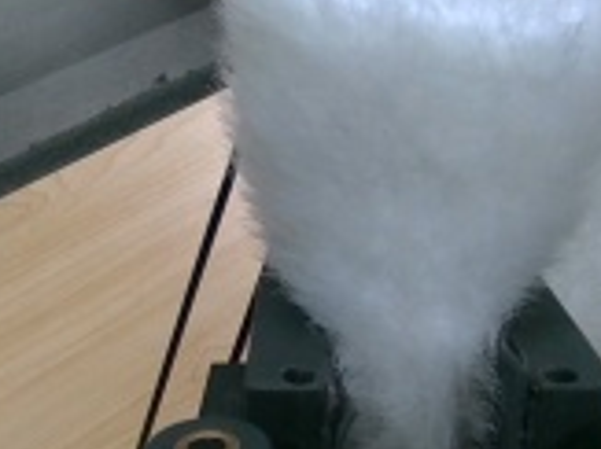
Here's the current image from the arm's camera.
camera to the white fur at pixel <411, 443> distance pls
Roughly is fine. Somewhere near 9 cm.
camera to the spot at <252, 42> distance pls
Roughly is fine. Somewhere near 8 cm.
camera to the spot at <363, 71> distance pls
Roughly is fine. Somewhere near 8 cm.
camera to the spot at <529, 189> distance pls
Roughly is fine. Somewhere near 8 cm.
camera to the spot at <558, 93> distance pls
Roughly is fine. Somewhere near 8 cm.
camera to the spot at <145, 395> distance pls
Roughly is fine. Somewhere near 37 cm.
